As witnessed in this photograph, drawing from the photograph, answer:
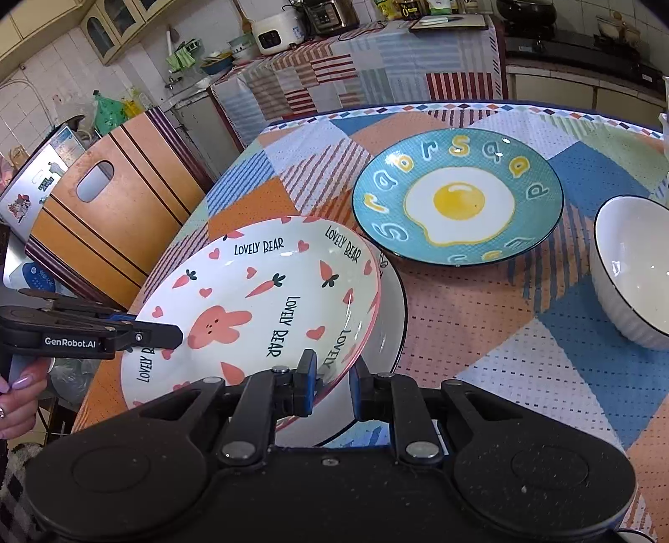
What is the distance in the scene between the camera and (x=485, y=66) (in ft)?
2.540

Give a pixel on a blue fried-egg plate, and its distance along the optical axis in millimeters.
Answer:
(456,196), 272 millimeters

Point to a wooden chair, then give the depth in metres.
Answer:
(113, 209), 0.506 metres

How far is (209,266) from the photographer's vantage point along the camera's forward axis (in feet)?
0.803

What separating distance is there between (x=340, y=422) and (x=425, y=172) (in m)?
0.266

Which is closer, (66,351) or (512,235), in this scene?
(66,351)

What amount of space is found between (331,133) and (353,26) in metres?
1.109

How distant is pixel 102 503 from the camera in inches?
1.29

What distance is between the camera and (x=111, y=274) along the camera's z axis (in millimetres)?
512

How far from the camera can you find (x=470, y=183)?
27.5cm

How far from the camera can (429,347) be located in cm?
21.3

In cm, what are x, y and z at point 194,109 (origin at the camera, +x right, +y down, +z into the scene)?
(-75.5, -102.1, 142.5)

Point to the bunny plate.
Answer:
[259, 301]

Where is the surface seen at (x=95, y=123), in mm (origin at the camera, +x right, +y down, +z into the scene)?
(-1662, -1189, 1509)

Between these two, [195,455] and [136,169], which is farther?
[136,169]

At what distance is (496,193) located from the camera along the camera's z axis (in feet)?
0.846

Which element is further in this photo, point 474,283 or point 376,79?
point 376,79

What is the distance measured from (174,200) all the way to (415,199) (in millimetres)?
534

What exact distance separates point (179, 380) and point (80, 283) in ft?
1.515

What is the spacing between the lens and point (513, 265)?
22.1 centimetres

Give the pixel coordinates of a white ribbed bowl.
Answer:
(631,272)
